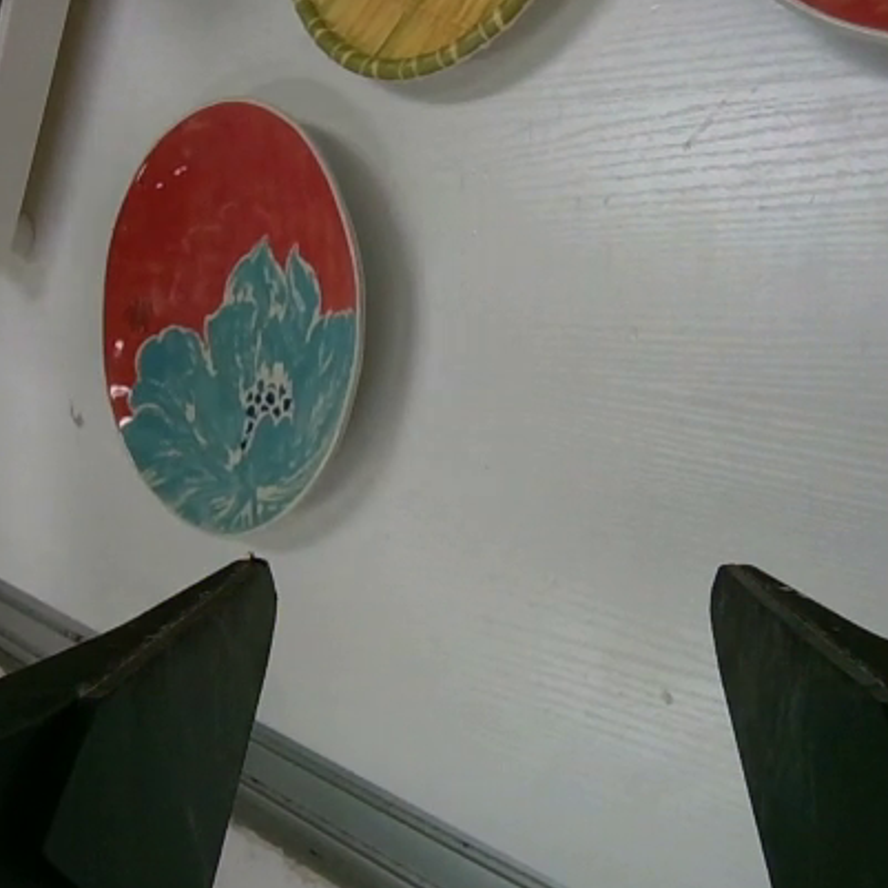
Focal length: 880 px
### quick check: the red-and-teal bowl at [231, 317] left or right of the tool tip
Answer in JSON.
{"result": "left"}

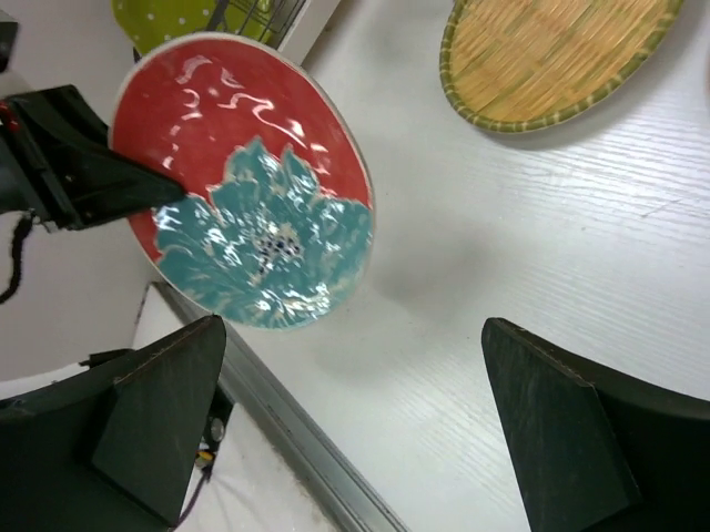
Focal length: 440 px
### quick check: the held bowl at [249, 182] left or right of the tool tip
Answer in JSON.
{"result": "left"}

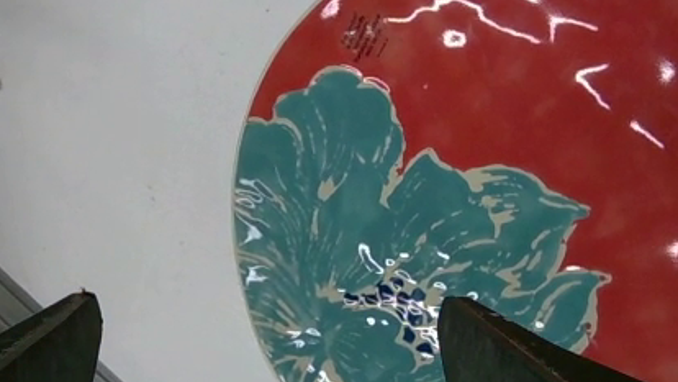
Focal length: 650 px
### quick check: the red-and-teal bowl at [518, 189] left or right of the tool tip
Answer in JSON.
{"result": "right"}

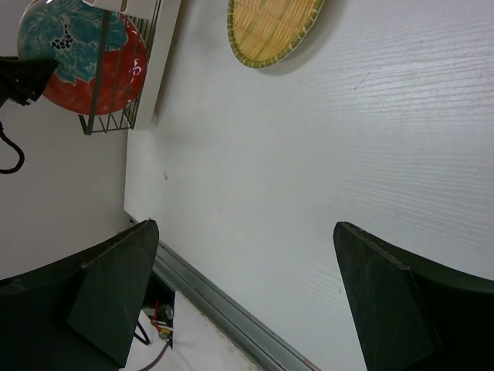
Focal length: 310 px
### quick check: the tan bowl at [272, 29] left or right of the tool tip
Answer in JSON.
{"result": "right"}

